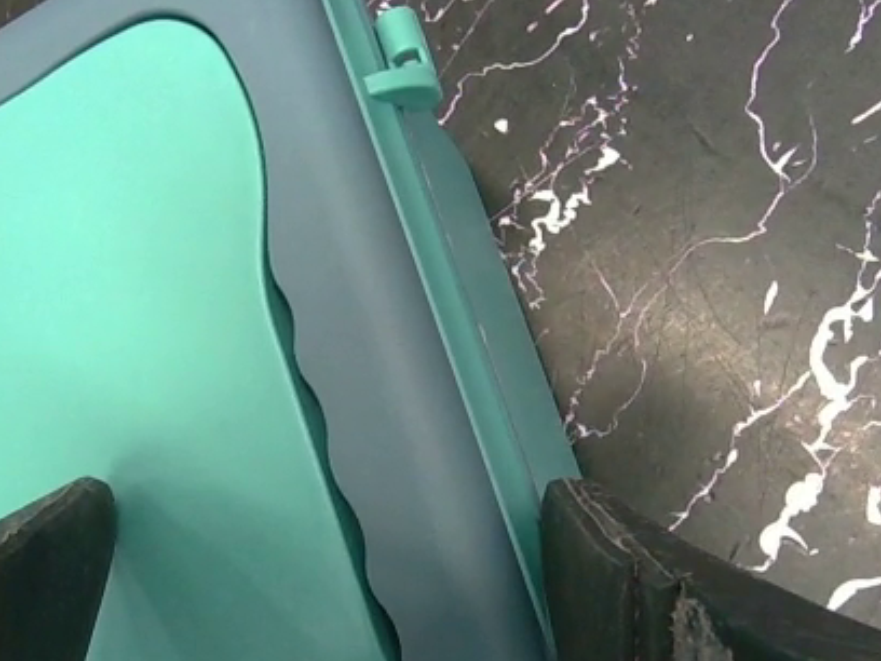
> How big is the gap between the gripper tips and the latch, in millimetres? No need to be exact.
73
